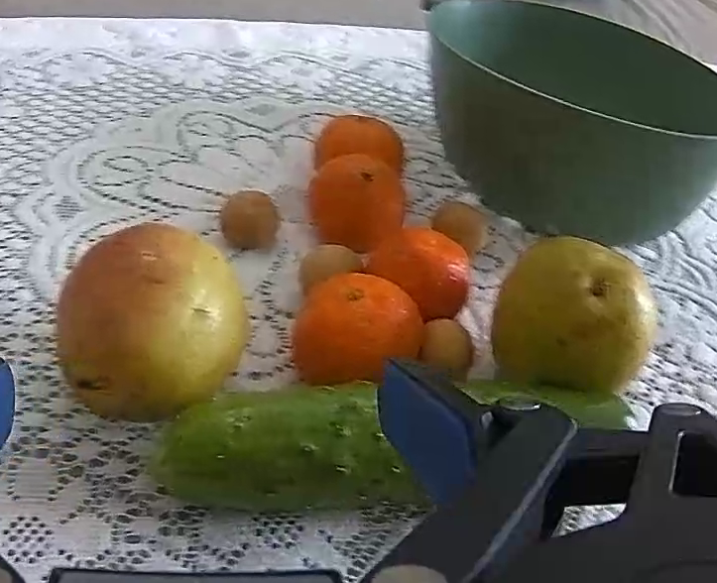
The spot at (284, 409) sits 21 centimetres from the camera.
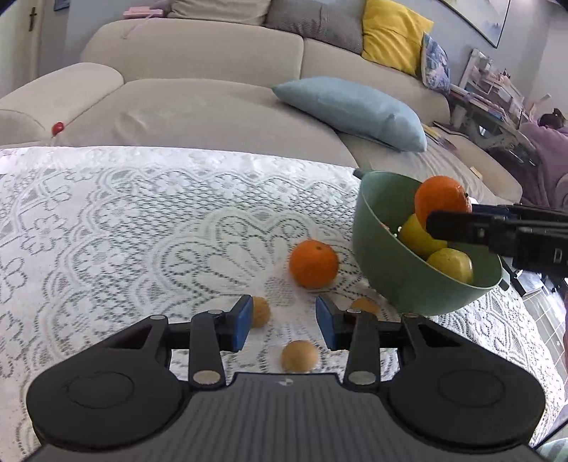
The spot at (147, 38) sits 75 centimetres from the camera.
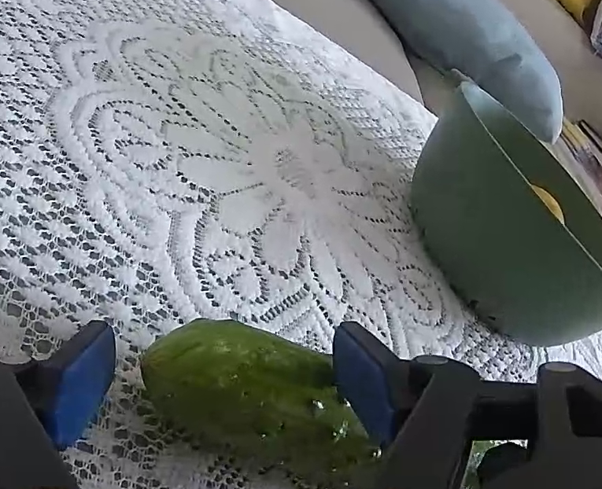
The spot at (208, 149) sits 27 centimetres from the camera.
